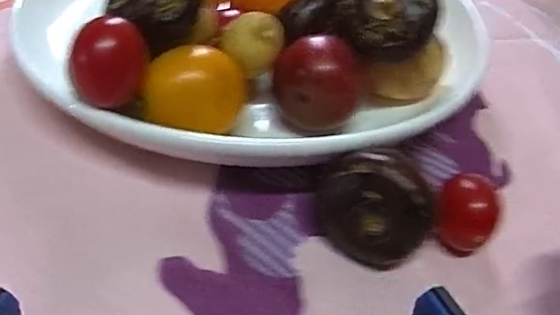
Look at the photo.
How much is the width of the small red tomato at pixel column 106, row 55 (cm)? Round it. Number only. 3
